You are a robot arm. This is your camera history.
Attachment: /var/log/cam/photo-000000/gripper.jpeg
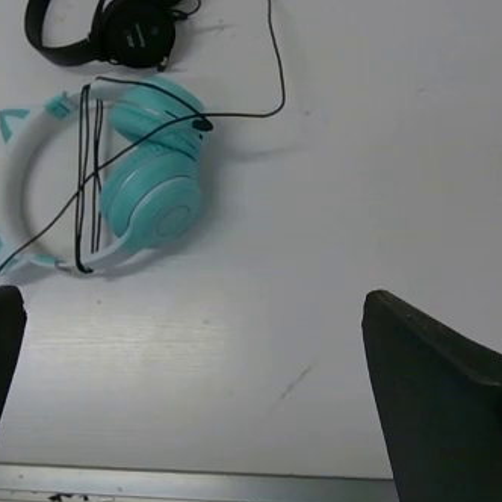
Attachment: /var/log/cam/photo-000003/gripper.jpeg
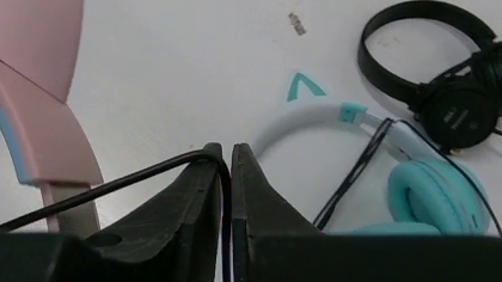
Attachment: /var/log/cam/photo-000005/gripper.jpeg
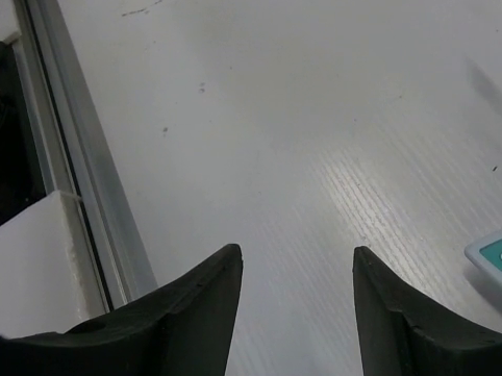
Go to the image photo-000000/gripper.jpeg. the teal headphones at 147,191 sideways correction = Left 4.7 cm
